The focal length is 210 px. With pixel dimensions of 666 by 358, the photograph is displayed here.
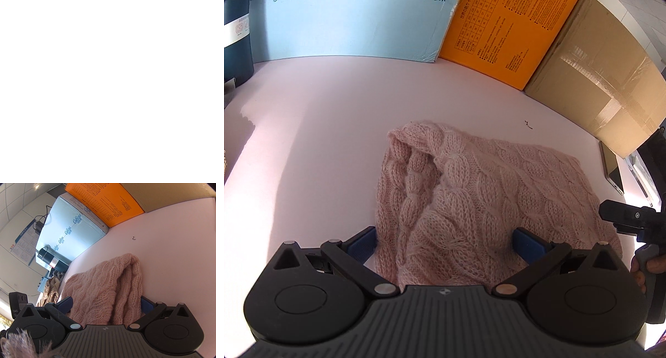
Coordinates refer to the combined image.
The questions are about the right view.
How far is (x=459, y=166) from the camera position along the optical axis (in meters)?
0.144

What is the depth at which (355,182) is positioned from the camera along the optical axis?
0.558ft

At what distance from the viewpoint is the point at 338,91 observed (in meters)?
0.231

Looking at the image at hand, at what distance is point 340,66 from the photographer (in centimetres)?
26.6

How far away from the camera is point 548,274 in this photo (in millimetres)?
66

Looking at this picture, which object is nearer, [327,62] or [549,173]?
[549,173]

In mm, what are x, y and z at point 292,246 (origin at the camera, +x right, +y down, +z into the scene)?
(-76, 34, 78)

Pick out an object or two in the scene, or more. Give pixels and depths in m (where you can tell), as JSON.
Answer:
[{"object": "pink cable-knit sweater", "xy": [472, 193]}, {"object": "taped cardboard box", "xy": [596, 77], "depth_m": 0.314}, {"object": "orange box", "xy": [500, 36], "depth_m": 0.320}, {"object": "light blue box", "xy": [348, 27], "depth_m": 0.244}, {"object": "phone", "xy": [612, 168], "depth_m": 0.368}, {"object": "pale pink table", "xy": [320, 137], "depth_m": 0.183}]

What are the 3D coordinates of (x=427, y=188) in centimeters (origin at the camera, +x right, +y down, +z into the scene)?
(-1.4, 0.8, 16.4)

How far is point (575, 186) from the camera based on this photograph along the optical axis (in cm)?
18.4

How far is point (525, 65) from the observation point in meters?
0.356

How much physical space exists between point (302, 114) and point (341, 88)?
0.070m

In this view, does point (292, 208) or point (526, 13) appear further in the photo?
point (526, 13)

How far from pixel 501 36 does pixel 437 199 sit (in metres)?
0.362

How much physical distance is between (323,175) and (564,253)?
18.7 centimetres

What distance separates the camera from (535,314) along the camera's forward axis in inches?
1.81

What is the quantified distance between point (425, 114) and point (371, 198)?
0.441ft

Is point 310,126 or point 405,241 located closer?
point 405,241
